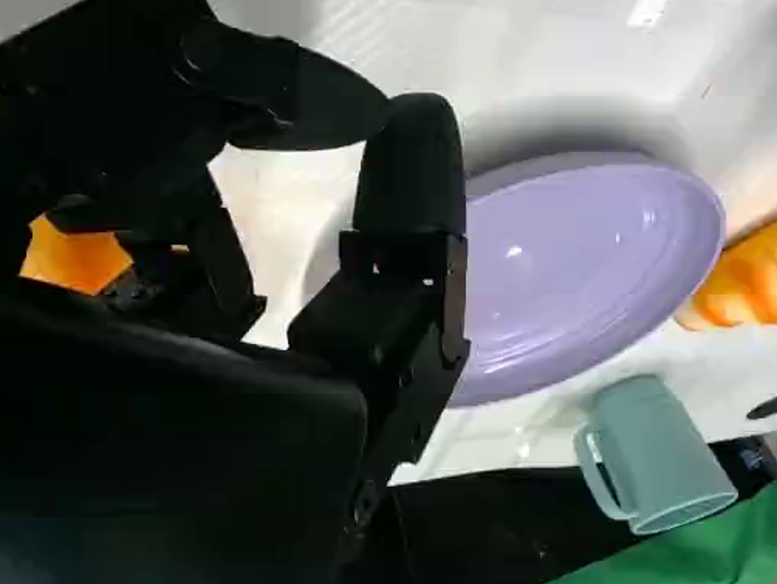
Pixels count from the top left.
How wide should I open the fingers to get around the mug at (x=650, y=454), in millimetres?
87 millimetres

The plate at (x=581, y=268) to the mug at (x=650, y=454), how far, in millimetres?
185 millimetres

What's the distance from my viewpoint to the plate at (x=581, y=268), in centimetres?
31.0 centimetres

